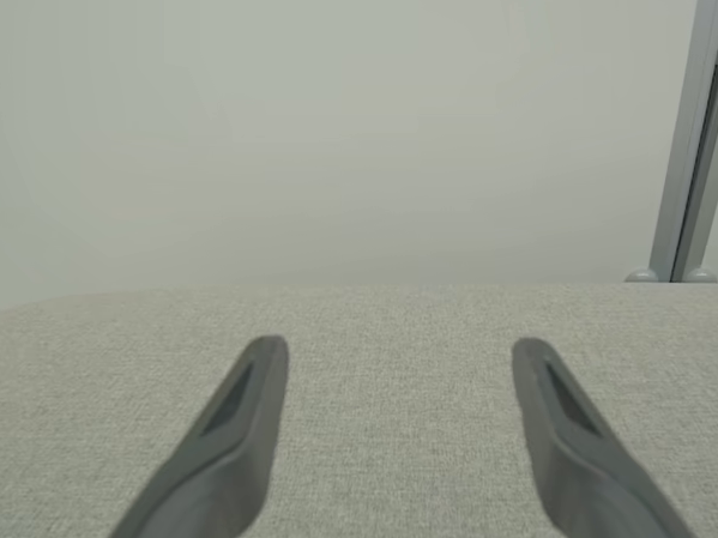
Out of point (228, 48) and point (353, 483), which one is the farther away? Point (228, 48).
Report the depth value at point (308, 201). 29.0 inches.
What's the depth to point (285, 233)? 29.9 inches.
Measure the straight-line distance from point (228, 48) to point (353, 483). 22.1 inches.
